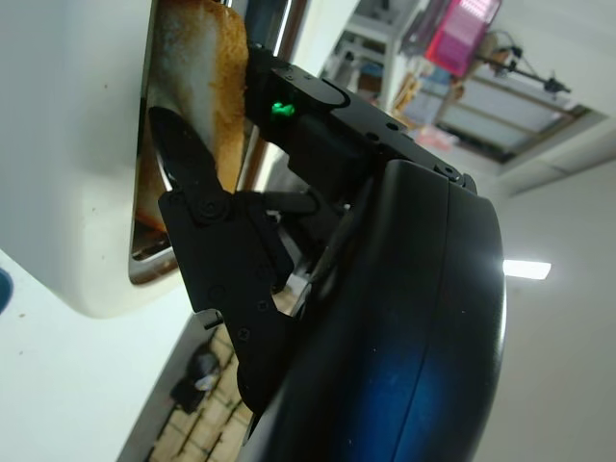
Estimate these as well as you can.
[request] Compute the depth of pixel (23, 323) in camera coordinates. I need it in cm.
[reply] It's about 25.9 centimeters away.
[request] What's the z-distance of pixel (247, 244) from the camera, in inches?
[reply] 2.9 inches or so.
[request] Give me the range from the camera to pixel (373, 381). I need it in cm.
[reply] About 5.1 centimeters from the camera.
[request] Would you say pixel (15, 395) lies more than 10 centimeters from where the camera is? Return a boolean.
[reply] True
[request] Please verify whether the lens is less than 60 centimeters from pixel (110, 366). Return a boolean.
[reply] True
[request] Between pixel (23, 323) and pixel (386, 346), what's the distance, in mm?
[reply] ~345 millimeters
